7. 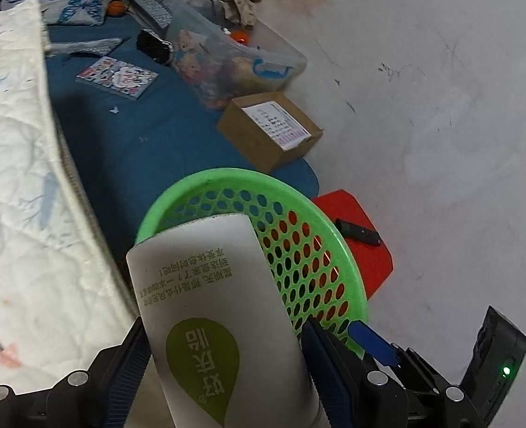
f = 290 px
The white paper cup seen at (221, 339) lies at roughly 8.3 cm from the camera.
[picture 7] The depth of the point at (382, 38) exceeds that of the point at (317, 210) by 30.9 cm.
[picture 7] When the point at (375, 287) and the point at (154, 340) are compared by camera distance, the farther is the point at (375, 287).
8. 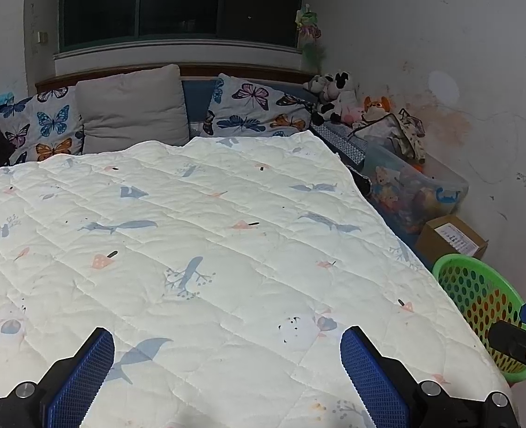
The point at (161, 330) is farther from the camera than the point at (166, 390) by 4.6 cm.
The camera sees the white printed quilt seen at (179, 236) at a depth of 33.4 cm.
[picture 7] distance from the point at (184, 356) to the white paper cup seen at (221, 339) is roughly 1.4 cm
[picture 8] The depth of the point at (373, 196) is 118.4 cm.
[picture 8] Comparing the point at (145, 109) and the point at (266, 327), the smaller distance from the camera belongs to the point at (266, 327).
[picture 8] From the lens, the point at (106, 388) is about 16.2 cm away.
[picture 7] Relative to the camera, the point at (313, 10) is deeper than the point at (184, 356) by 68.9 cm.
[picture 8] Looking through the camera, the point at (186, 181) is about 45.6 cm away.
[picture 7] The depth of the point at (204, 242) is 9.3 cm.
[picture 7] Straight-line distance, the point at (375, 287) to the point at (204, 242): 65.0 cm.
